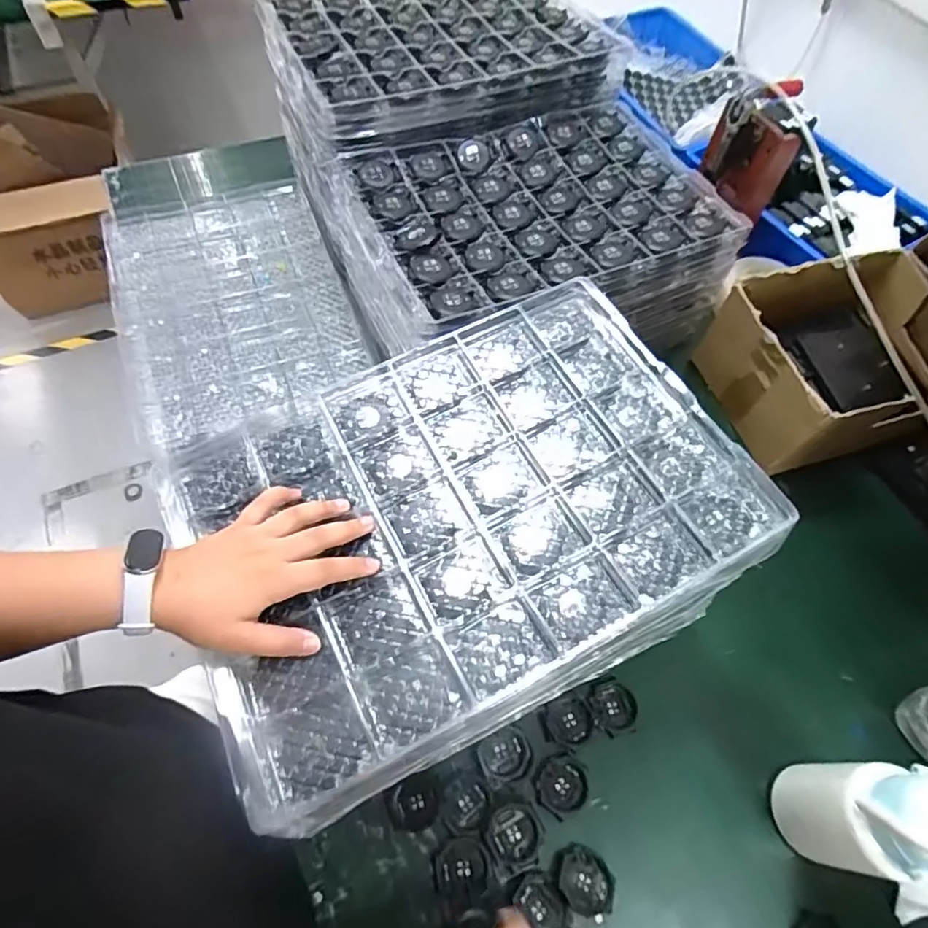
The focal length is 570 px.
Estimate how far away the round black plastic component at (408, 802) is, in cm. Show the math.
Opposite edges: (415, 774), (415, 833)
Physical span ≈ 5.5 cm
Span in the image = 833 - 774 = 59 px
Distance from the camera = focal length · physical span / span in the image = 570 · 5.5 / 59 = 53.1 cm
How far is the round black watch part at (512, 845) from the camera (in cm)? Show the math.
Opposite edges: (501, 804), (526, 869)
Physical span ≈ 6.4 cm
Span in the image = √((526 - 501)² + (869 - 804)²) = 70 px
Distance from the camera = focal length · physical span / span in the image = 570 · 6.4 / 70 = 52.1 cm
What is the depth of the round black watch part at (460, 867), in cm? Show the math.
Opposite edges: (461, 837), (461, 898)
Physical span ≈ 5.6 cm
Span in the image = 898 - 837 = 61 px
Distance from the camera = focal length · physical span / span in the image = 570 · 5.6 / 61 = 52.3 cm
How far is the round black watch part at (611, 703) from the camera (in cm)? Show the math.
Opposite edges: (600, 679), (623, 732)
Physical span ≈ 6.1 cm
Span in the image = √((623 - 600)² + (732 - 679)²) = 58 px
Distance from the camera = focal length · physical span / span in the image = 570 · 6.1 / 58 = 59.9 cm
